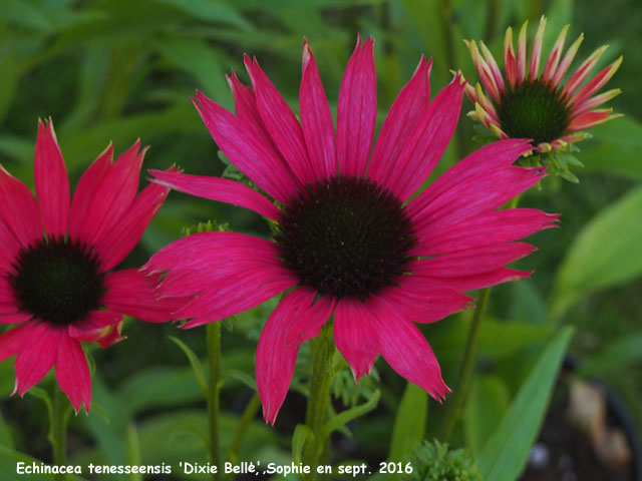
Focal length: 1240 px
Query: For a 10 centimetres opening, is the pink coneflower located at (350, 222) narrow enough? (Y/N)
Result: Y.
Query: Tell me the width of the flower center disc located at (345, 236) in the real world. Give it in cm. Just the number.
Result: 2.8
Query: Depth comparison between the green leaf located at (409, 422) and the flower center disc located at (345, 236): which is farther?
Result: green leaf
